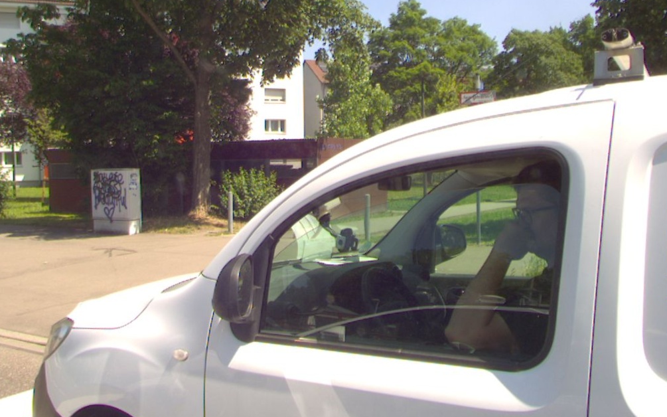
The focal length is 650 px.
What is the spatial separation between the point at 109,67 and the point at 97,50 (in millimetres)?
1120

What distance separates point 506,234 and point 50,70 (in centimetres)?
1608

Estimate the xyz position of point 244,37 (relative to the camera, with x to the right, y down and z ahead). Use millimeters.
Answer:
(-2250, -4114, 15990)

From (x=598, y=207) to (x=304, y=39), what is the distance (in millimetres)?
15055

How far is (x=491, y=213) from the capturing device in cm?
177

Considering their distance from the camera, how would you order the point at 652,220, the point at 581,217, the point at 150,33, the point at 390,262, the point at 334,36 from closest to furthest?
the point at 652,220, the point at 581,217, the point at 390,262, the point at 150,33, the point at 334,36

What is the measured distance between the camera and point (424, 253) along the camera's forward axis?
342 cm

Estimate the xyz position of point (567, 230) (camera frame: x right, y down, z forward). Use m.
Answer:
(0.61, 0.05, 1.79)

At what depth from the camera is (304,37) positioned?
52.5ft

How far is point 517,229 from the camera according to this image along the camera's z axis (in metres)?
1.93

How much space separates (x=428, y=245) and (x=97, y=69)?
14134 millimetres

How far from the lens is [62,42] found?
15.7 meters

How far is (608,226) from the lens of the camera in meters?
1.58

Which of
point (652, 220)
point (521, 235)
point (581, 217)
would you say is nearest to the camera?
point (652, 220)

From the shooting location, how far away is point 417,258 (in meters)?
3.50

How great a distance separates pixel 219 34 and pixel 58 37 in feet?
14.1

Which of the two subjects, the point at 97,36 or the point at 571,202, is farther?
the point at 97,36

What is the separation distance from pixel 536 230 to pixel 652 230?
367 millimetres

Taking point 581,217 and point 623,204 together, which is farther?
point 581,217

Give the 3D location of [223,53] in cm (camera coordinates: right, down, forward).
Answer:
(-264, -355, 1520)

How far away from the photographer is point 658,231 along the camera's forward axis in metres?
1.57

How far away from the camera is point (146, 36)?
15.0m

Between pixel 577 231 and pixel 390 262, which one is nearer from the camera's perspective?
pixel 577 231
